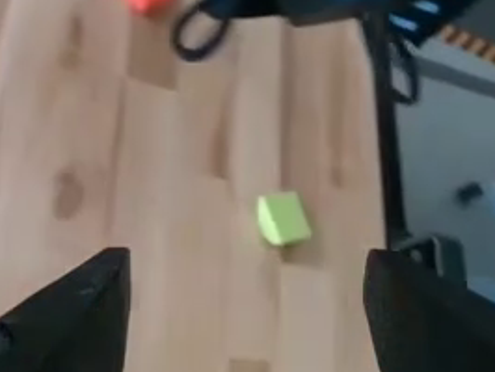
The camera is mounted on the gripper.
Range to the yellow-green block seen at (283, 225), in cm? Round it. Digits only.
43
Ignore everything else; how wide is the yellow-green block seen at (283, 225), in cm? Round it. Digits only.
3
